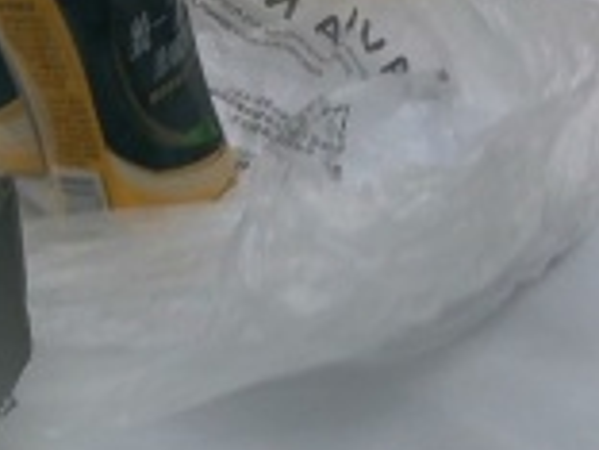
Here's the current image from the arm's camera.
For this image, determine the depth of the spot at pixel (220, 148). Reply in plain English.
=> 24.7 centimeters.
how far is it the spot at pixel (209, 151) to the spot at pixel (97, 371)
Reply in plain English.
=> Just about 6.9 centimeters.
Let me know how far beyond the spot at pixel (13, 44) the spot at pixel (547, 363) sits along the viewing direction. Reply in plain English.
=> By about 3.2 centimeters.
